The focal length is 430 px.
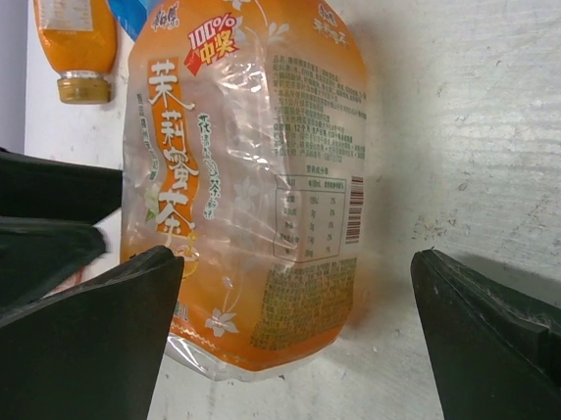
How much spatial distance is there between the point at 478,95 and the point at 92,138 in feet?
1.281

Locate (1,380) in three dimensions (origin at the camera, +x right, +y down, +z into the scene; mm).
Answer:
(-41, 25, 64)

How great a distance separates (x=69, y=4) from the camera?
1.160 ft

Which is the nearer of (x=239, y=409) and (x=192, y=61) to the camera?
(x=192, y=61)

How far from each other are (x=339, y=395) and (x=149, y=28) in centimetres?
17.9

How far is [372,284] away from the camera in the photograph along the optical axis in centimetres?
18.2

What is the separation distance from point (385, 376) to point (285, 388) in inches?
2.65

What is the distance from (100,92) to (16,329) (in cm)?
35.1

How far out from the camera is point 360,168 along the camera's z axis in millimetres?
167

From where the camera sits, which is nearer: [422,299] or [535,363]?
[535,363]

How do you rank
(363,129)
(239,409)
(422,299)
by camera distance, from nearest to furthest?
(422,299), (363,129), (239,409)

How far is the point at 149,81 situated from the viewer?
6.72 inches

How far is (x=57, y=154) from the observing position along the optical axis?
1.734 feet

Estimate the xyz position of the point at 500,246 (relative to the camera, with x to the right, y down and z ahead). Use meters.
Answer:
(0.075, 0.012, 0.141)

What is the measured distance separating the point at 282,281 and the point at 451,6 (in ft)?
0.387

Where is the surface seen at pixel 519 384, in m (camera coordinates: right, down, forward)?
(0.044, 0.033, 0.077)

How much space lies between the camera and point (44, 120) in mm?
565

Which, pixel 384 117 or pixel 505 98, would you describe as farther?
pixel 384 117

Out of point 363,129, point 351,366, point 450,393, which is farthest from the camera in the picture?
point 351,366

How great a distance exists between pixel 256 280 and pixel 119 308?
54 millimetres

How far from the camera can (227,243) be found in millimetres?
155

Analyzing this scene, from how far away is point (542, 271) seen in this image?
0.132 m

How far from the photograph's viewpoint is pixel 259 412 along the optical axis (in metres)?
0.243
